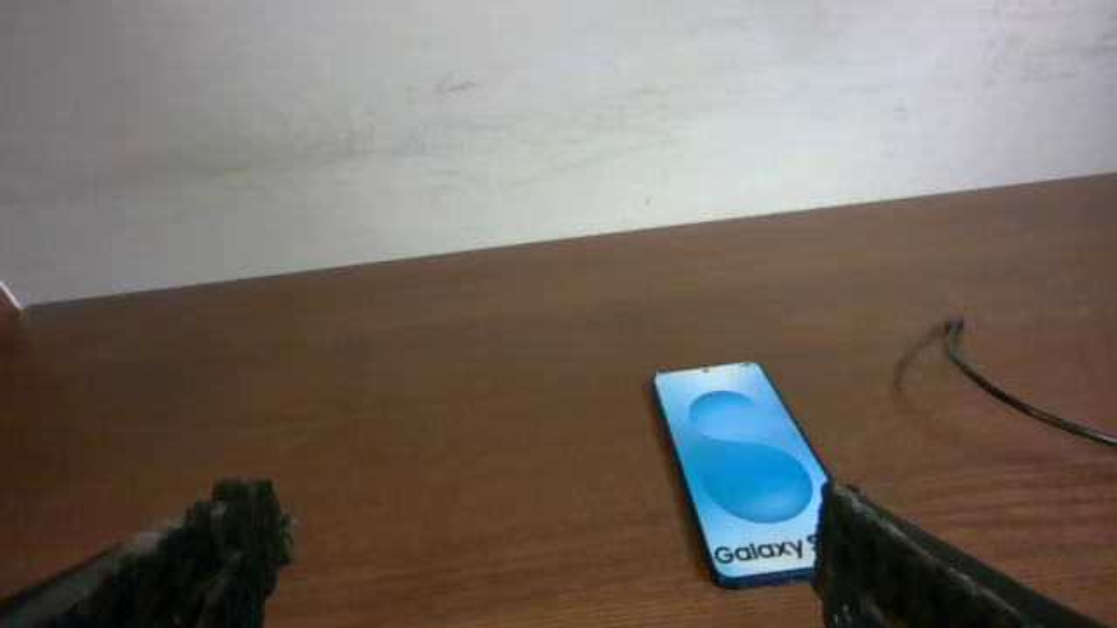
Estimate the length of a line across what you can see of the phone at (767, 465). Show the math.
Real size ≈ 7.6 cm
Edge pixels: (687, 490), (814, 452)
Size in pixels = √((814 - 687)² + (490 - 452)²) = 133 px
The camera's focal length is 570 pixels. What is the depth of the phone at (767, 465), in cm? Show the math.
Distance = focal length × real size / size in pixels = 570 × 7.6 / 133 = 32.6 cm
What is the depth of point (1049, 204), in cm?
58.0
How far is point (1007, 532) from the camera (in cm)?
27.0
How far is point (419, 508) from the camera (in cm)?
32.2
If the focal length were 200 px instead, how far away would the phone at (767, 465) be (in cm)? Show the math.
Distance = focal length × real size / size in pixels = 200 × 7.6 / 133 = 11.4 cm
